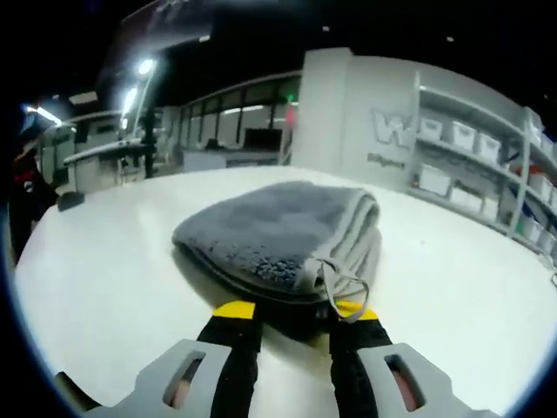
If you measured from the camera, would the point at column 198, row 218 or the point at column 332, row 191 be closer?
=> It's the point at column 198, row 218.
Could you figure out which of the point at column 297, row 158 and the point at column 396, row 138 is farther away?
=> The point at column 297, row 158, it's more distant.
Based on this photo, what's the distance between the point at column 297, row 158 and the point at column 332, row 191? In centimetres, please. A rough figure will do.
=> About 257 centimetres, straight-line.
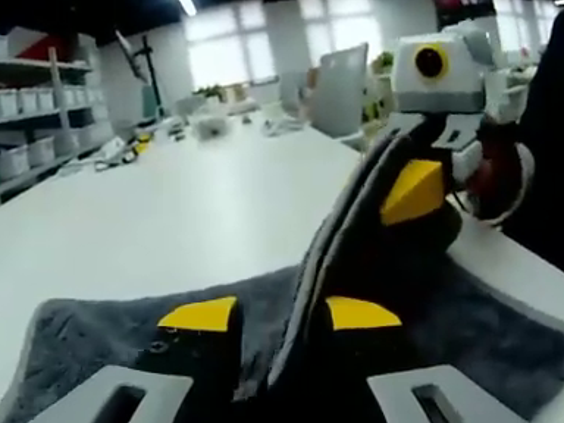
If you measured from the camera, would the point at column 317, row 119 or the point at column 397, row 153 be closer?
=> It's the point at column 397, row 153.
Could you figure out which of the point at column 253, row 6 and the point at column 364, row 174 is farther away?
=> The point at column 253, row 6, it's more distant.
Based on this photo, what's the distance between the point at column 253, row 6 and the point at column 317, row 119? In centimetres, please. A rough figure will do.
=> About 539 centimetres, straight-line.
